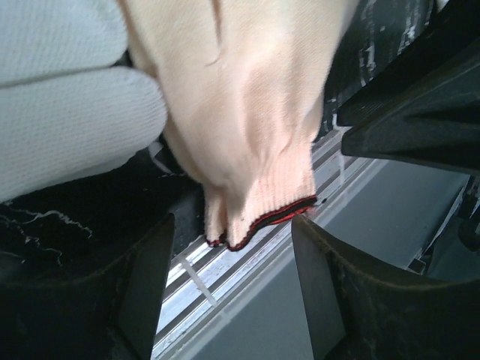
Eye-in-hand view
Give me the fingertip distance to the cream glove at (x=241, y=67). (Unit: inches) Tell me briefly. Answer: My estimate: 2.9 inches.
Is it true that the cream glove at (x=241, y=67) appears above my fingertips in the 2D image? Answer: Yes.
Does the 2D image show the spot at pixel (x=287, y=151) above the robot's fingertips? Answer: Yes.
